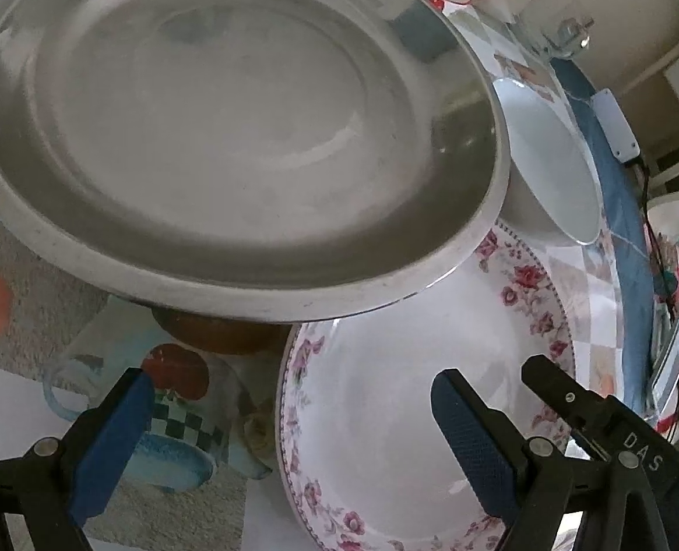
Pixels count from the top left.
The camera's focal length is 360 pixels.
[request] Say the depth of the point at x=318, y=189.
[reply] Its depth is about 0.137 m.
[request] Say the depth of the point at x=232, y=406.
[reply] Its depth is about 0.128 m.
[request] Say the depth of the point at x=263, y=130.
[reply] Its depth is about 0.134 m.
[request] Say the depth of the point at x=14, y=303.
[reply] Its depth is about 0.099 m.
